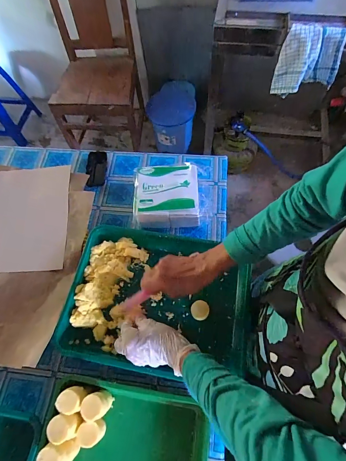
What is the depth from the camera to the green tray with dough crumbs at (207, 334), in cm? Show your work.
Edges: (56, 324), (247, 323)
Actual size parallel to the image plane ≈ 39.4 cm
Size in the image = √((247 - 56)² + (324 - 323)²) = 191 px
Focal length ≈ 260 px
Distance = focal length × actual size / size in the image = 260 × 39.4 / 191 = 53.6 cm
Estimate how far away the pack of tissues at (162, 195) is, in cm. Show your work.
Edges: (133, 195), (198, 195)
Actual size parallel to the image plane ≈ 15.6 cm
Size in the image = 198 - 133 = 65 px
Distance = focal length × actual size / size in the image = 260 × 15.6 / 65 = 62.4 cm
